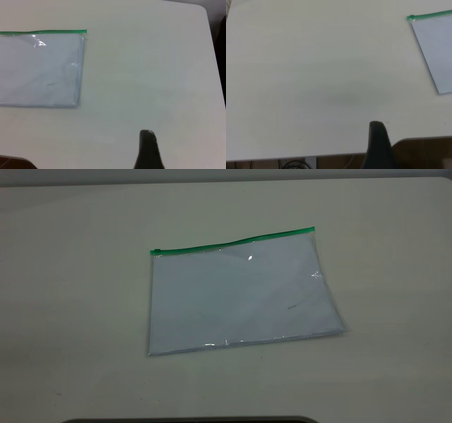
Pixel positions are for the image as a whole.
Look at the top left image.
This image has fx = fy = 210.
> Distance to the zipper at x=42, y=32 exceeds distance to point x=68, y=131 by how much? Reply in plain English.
Relative to the camera, the zipper at x=42, y=32 is deeper than point x=68, y=131 by 0.142 m.
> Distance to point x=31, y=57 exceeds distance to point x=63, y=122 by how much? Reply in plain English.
Relative to the camera, point x=31, y=57 is deeper than point x=63, y=122 by 0.084 m.
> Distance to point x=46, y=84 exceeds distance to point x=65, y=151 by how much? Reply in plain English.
Relative to the camera, point x=46, y=84 is deeper than point x=65, y=151 by 0.079 m.
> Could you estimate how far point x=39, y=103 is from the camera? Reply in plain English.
Point x=39, y=103 lies at roughly 0.505 m from the camera.
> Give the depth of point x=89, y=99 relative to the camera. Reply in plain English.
The camera is separated from point x=89, y=99 by 0.519 m.
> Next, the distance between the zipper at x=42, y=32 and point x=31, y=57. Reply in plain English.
Going straight from the zipper at x=42, y=32 to point x=31, y=57 covers 0.092 m.
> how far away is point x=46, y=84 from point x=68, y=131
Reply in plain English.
The 3D distance between point x=68, y=131 and point x=46, y=84 comes to 0.138 m.
